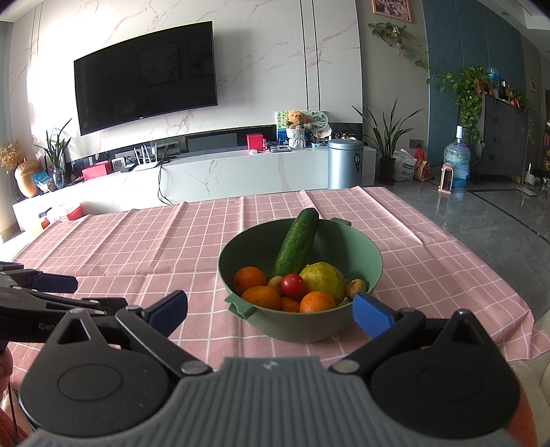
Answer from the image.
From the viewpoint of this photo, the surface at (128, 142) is 1.81 m away.
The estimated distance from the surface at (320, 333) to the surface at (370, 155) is 1.92 m.
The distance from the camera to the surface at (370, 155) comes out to 1.87 m.
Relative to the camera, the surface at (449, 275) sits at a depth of 0.35 m.
